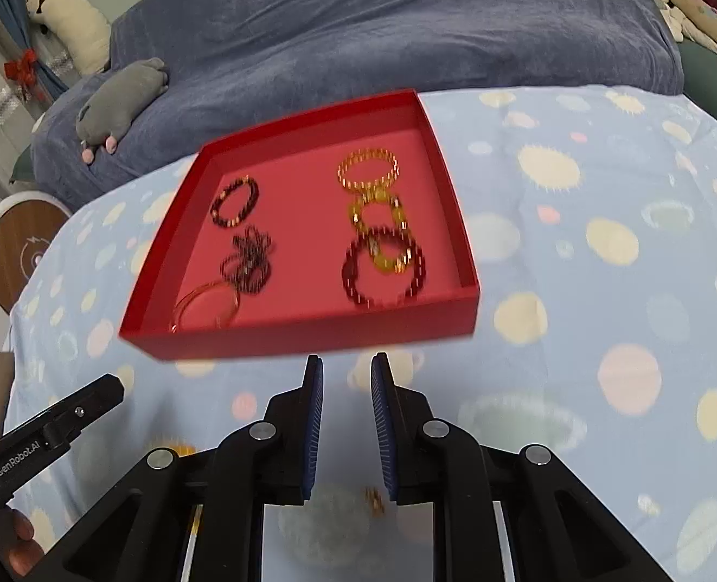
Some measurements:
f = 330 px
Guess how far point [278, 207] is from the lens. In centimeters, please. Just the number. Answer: 30.0
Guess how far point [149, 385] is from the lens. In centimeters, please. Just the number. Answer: 22.5
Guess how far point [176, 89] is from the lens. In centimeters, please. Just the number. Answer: 90.8
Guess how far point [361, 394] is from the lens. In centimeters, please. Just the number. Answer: 18.7
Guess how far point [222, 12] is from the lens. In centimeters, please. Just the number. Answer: 85.3
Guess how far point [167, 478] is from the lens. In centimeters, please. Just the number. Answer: 5.7
